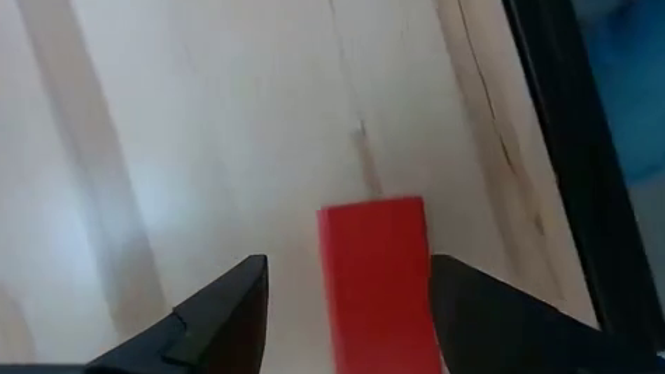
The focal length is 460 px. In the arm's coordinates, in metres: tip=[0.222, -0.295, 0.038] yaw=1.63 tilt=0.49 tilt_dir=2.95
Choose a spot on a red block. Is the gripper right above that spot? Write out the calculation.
Red block: pixel (380, 320)
Spot straight below the gripper: (332, 274)
Gap right in the picture ≈ 0.013 m
Gap up in the picture ≈ -0.012 m
Picture right, in the arm's axes = (cos(yaw), sin(yaw)) = (cos(1.63), sin(1.63)) = (-0.059, 0.998)
Picture up, in the arm's axes = (-sin(yaw), cos(yaw)) = (-0.998, -0.059)
Move = gap right × picture right + gap up × picture up = 0.013 × (-0.059, 0.998) + (-0.012) × (-0.998, -0.059) = (0.011, 0.014) m
Goal = tip + move = (0.222, -0.295) + (0.011, 0.014) = (0.233, -0.281) m
Distance to move = √(0.011² + 0.014²) = 0.018 m
Lined up (within 0.02 m)? 0.018 < 0.02, so yes
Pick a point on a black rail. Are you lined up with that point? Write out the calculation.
Black rail: pixel (564, 151)
Spot straight below the gripper: (332, 274)
Gap right in the picture ≈ 0.077 m
Gap up in the picture ≈ 0.037 m
Picture right, in the arm's axes = (cos(yaw), sin(yaw)) = (cos(1.63), sin(1.63)) = (-0.059, 0.998)
Picture up, in the arm's axes = (-sin(yaw), cos(yaw)) = (-0.998, -0.059)
Move = gap right × picture right + gap up × picture up = 0.077 × (-0.059, 0.998) + 0.037 × (-0.998, -0.059) = (-0.041, 0.075) m
Goal = tip + move = (0.222, -0.295) + (-0.041, 0.075) = (0.181, -0.220) m
Distance to move = √((-0.041)² + 0.075²) = 0.085 m
Lined up (within 0.02 m)? 0.085 ≥ 0.02, so no
